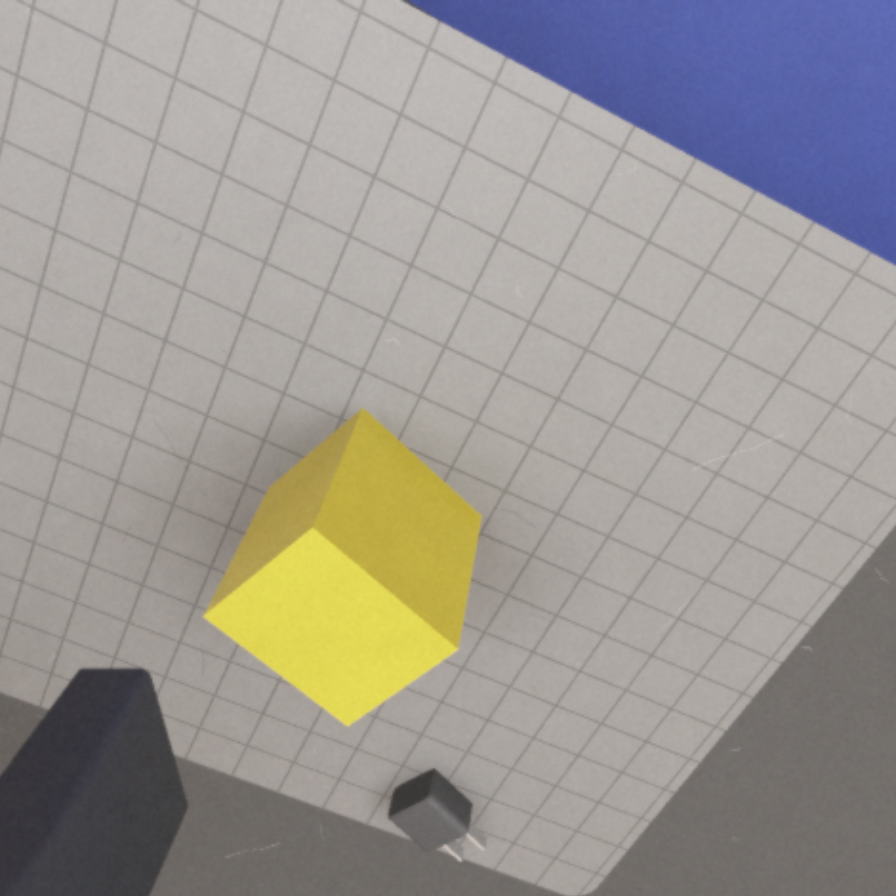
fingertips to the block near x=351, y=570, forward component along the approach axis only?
159 millimetres ahead.

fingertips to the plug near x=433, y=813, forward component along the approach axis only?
215 millimetres ahead.

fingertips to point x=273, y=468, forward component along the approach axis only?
232 millimetres ahead.

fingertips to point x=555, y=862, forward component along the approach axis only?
234 millimetres ahead.

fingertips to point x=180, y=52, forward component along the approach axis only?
231 millimetres ahead.

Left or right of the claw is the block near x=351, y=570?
Left for the block near x=351, y=570.

